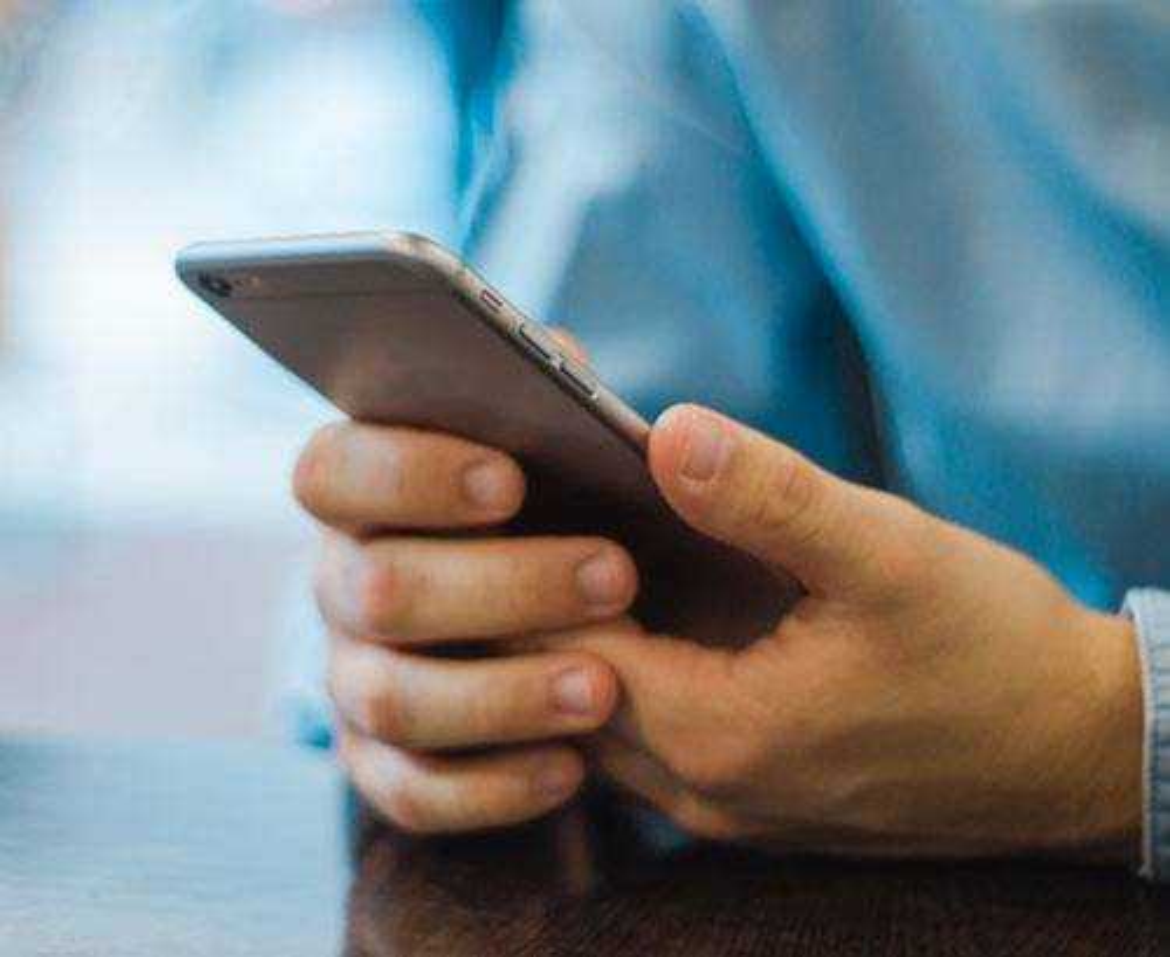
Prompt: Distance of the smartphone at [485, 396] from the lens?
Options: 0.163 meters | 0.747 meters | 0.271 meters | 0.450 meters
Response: 0.450 meters

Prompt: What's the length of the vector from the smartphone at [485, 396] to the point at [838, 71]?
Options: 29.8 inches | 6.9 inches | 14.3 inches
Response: 6.9 inches

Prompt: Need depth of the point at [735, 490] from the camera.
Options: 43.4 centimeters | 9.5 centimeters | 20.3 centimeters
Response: 43.4 centimeters

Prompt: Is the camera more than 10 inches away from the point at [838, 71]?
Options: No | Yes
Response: Yes

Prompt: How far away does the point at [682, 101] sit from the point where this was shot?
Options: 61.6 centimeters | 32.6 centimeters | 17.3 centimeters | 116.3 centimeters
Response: 61.6 centimeters

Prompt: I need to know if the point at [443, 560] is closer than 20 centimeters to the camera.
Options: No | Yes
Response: No

